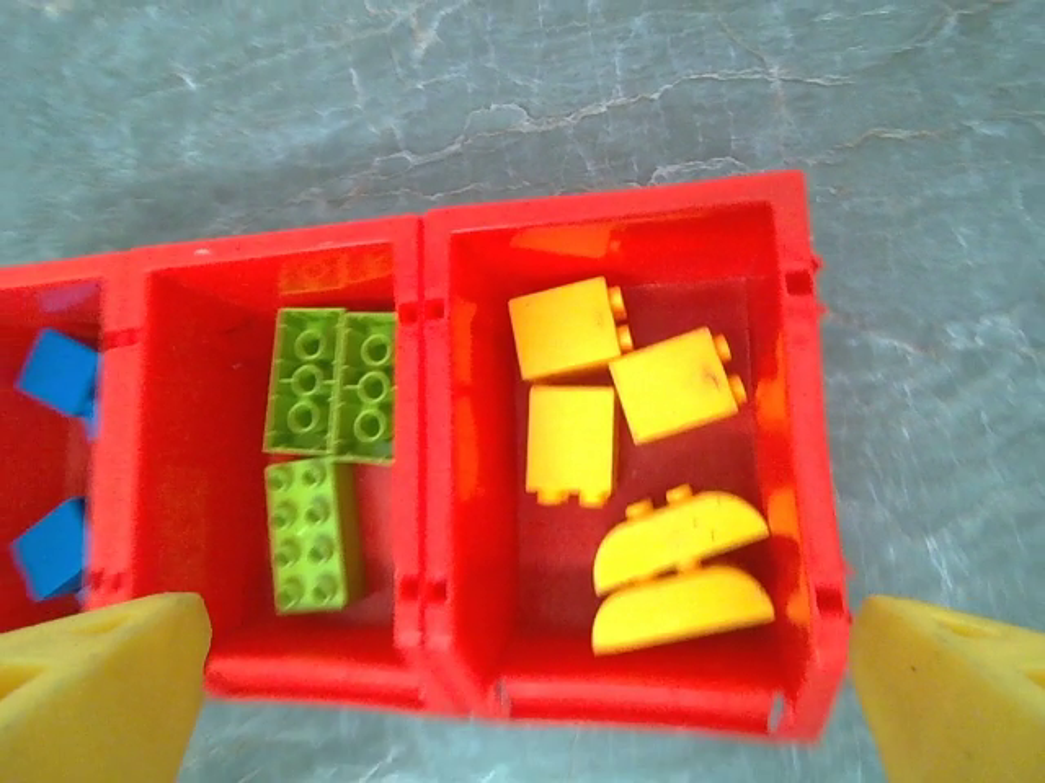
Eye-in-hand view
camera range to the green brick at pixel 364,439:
26.8 cm
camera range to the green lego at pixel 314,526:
26.8 cm
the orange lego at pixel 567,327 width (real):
3.2 cm
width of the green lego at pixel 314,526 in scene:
3.7 cm
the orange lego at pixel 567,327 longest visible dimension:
4.5 cm
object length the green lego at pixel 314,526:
6.2 cm
